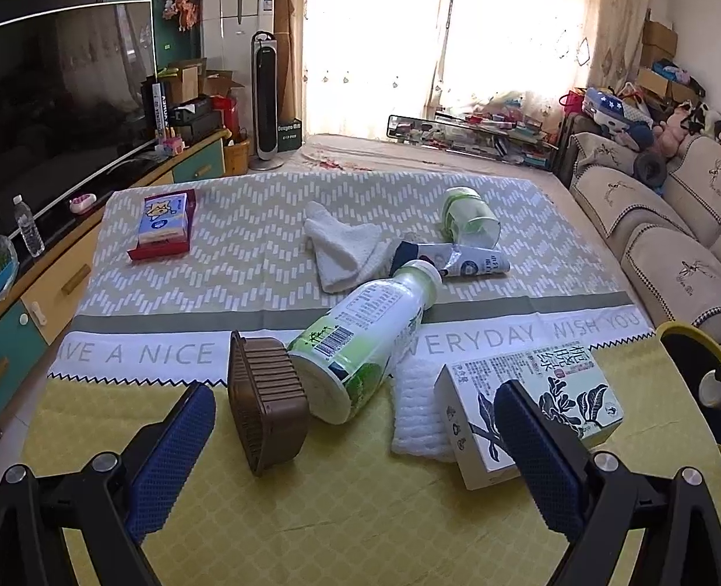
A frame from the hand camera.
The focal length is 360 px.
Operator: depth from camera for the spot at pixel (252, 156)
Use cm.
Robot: About 230.5 centimetres from the camera.
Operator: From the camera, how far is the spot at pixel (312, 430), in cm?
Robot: Estimated at 21.4 centimetres.
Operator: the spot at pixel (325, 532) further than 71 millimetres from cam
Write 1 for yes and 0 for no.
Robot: 1
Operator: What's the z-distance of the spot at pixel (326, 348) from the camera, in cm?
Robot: 19.5 centimetres from the camera.
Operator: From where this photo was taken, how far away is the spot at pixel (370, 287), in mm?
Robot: I'd say 248 millimetres.
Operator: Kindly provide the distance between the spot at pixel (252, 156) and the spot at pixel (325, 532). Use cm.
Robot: roughly 251.0 centimetres
